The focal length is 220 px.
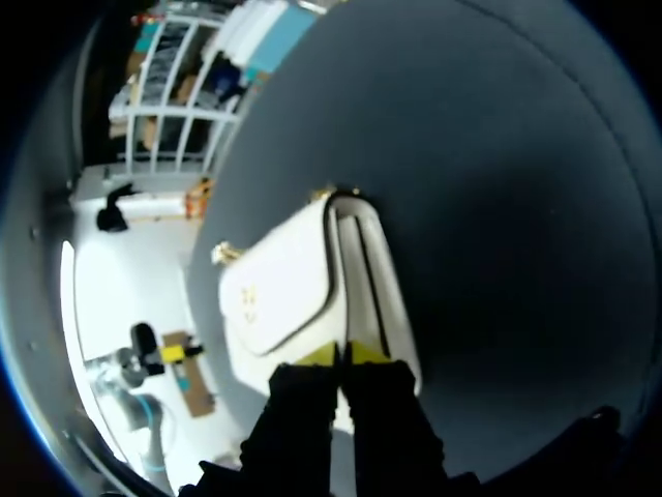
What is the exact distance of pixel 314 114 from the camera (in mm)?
170

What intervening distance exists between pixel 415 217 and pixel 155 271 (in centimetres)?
306.5

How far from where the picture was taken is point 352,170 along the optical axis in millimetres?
149

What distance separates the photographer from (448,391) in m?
0.112

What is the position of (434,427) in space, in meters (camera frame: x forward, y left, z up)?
(0.116, -0.068, -0.124)

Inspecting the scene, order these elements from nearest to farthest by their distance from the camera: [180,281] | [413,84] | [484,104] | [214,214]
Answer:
1. [484,104]
2. [413,84]
3. [214,214]
4. [180,281]

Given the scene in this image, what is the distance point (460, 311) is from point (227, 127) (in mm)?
3518

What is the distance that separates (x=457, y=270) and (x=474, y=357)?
0.053 meters

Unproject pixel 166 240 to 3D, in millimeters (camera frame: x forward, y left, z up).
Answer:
(2304, 2401, 235)

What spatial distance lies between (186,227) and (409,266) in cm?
346.7

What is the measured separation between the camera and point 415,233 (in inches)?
4.83

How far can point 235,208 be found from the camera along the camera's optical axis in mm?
303

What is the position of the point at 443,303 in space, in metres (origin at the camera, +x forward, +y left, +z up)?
(0.114, -0.057, -0.026)

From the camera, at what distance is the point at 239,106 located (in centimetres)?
219.2

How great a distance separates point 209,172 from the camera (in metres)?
3.004

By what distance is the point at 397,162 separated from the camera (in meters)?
0.124

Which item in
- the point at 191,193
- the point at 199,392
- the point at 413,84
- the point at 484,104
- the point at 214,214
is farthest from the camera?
the point at 191,193

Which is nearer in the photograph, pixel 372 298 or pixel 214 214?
pixel 372 298

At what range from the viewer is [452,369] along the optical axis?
110 millimetres

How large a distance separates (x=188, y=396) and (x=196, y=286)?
1744 millimetres

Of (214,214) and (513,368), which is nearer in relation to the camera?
(513,368)

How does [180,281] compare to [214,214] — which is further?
[180,281]

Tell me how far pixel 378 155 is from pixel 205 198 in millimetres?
3569
